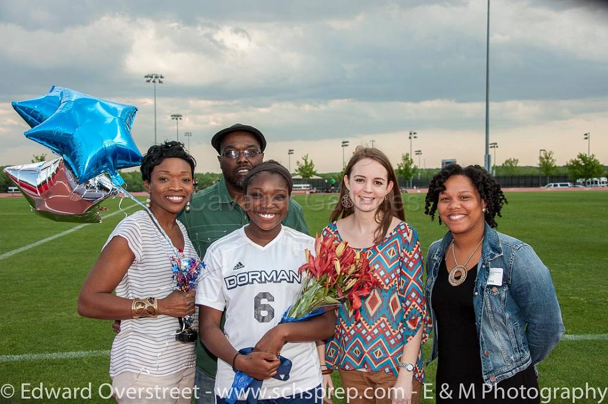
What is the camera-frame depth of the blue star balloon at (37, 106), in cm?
308.0
